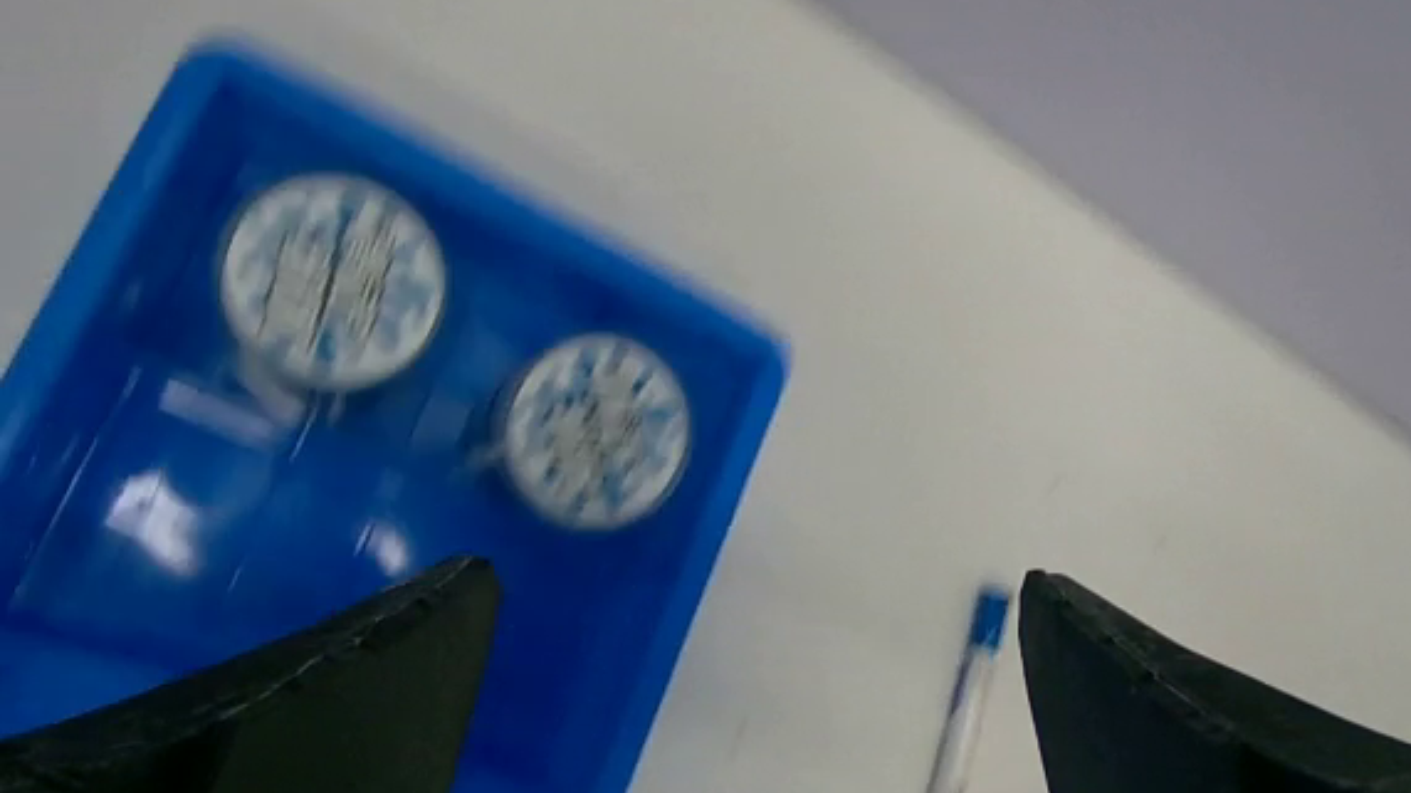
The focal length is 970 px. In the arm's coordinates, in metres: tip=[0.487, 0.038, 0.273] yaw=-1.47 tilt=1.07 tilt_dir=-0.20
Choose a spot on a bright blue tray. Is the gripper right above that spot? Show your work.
Bright blue tray: pixel (184, 527)
Spot straight below the gripper: (465, 581)
Offset right in the image ~ -0.094 m
Offset up in the image ~ 0.018 m
Image right, in the arm's axes = (cos(yaw), sin(yaw)) = (cos(-1.47), sin(-1.47)) = (0.101, -0.995)
Image up, in the arm's axes = (-sin(yaw), cos(yaw)) = (0.995, 0.101)
Move = offset right * image right + offset up * image up = -0.094 * (0.101, -0.995) + 0.018 * (0.995, 0.101) = (0.008, 0.095) m
Target = tip + move = (0.487, 0.038) + (0.008, 0.095) = (0.495, 0.133) m
Distance to move = sqrt(0.008**2 + 0.095**2) = 0.095 m
Lined up (within 0.02 m)? 0.095 >= 0.02, so no
